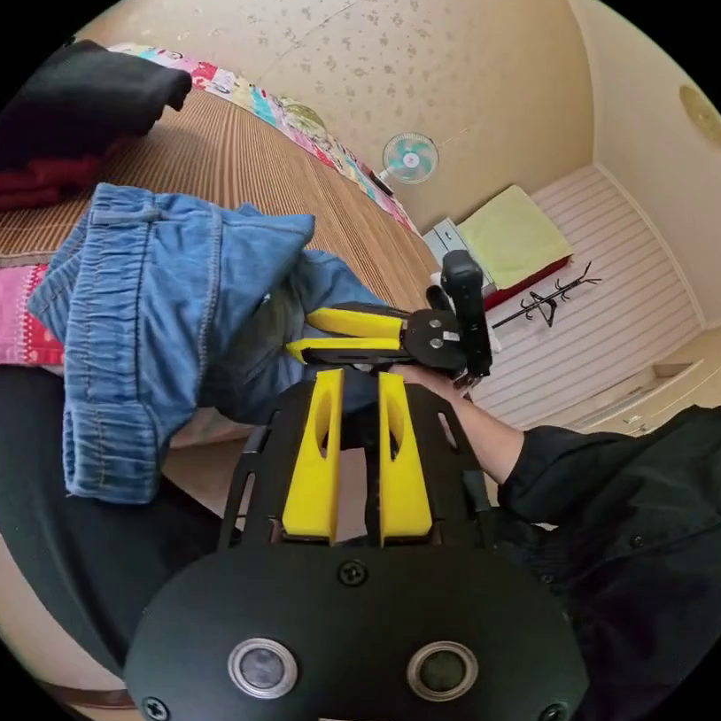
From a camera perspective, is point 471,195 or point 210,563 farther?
point 471,195

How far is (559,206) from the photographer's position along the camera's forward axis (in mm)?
2022

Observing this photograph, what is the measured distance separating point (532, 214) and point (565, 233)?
0.483m

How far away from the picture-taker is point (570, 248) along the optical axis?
1.808 metres

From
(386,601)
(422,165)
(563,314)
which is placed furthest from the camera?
(563,314)

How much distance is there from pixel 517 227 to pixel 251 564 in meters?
3.016

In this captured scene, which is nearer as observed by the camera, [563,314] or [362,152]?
[362,152]

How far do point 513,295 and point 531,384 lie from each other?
38.97 inches

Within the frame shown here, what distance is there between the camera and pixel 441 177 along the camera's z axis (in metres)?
1.894

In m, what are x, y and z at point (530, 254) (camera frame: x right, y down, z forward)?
(1.685, -1.089, 2.052)

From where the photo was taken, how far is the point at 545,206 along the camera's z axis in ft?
6.964

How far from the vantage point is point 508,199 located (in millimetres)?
2130

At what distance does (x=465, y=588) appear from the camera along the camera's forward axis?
0.127 feet

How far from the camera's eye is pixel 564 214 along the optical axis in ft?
6.557

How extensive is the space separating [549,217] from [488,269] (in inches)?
44.35

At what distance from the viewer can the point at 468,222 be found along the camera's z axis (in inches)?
94.69

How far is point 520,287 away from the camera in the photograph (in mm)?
2281

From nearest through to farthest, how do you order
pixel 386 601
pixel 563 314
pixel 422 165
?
pixel 386 601
pixel 422 165
pixel 563 314

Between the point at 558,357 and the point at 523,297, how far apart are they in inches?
29.02

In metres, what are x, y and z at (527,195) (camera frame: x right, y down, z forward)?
(1.788, -1.830, 2.022)

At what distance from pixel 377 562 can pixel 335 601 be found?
14mm

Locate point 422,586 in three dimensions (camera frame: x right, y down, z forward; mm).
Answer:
(14, 50, 40)
